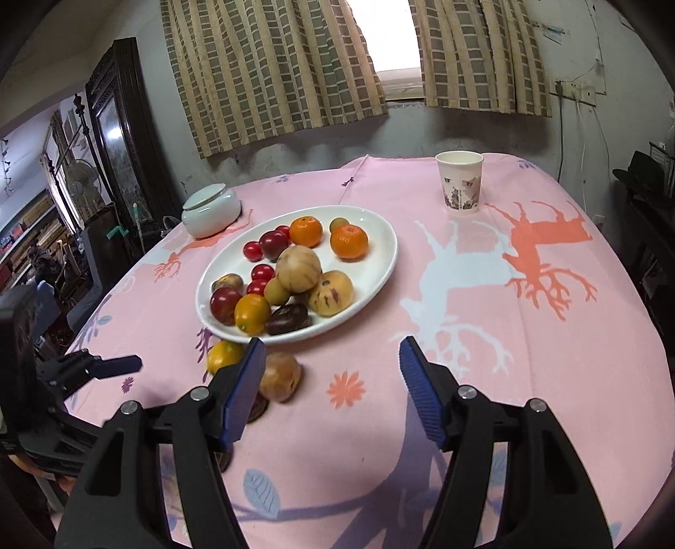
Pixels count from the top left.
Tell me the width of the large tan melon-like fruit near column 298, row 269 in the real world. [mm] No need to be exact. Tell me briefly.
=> Just about 42 millimeters.
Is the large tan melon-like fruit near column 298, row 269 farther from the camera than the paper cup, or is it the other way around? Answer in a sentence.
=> The paper cup is the more distant one.
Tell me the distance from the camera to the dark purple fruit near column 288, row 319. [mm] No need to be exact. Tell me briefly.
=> 223 millimeters or so.
